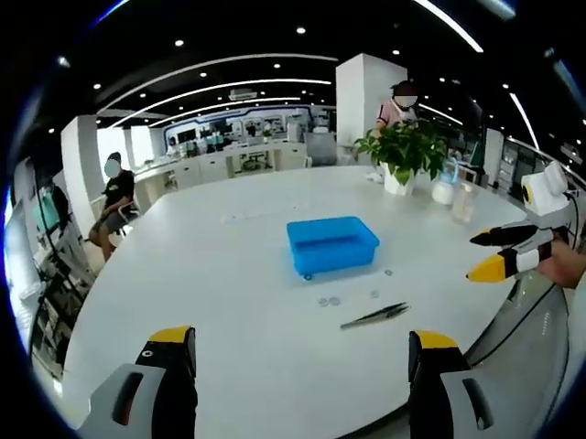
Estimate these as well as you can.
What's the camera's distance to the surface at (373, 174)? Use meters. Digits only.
0.902
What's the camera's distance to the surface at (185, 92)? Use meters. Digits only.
3.002
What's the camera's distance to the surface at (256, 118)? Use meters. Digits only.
4.416
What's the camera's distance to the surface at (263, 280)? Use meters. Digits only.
0.359
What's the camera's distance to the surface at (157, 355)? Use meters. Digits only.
0.059
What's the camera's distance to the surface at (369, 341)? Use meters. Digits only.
0.240
